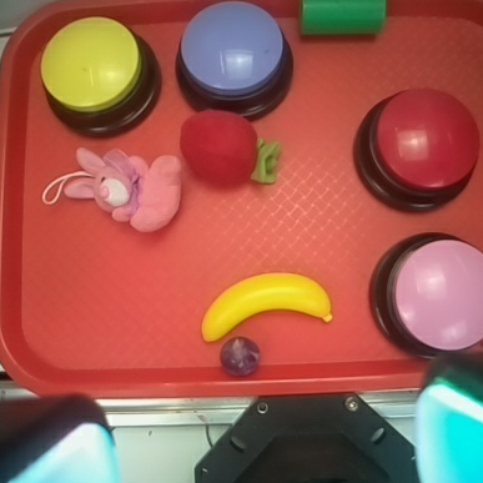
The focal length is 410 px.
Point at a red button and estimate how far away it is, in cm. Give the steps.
Position in the image: (426, 134)
Endpoints: (376, 139), (478, 139)
Size in pixels = 478 − 376 = 102 px
Actual size ≈ 7.1 cm
Distance = focal length × actual size / size in pixels = 410 × 7.1 / 102 = 28.5 cm
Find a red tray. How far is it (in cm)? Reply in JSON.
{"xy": [99, 302], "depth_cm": 28.7}
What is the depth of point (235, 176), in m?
0.283
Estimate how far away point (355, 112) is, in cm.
30.9
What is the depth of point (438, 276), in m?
0.263
